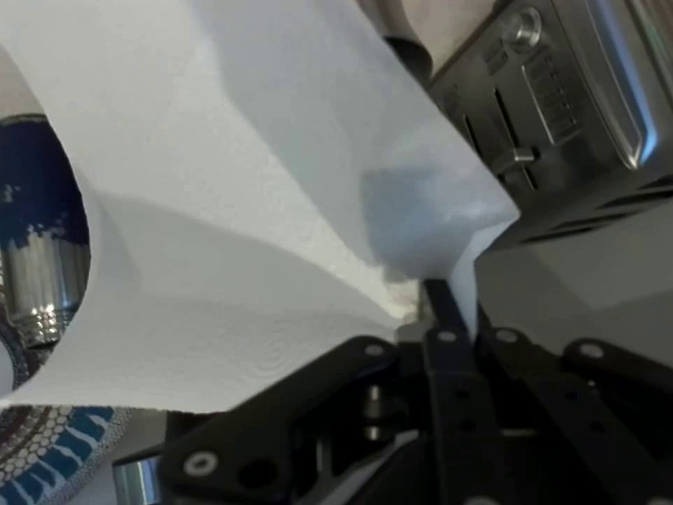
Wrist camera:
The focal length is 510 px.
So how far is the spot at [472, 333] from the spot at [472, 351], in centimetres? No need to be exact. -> 1 centimetre.
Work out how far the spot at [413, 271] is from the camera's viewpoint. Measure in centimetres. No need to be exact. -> 18 centimetres.
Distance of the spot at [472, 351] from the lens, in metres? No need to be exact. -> 0.12 metres.
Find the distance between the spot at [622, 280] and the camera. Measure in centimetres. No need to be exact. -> 73 centimetres.
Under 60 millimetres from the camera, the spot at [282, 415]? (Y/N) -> N.
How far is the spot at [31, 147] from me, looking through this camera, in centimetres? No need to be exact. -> 46 centimetres.
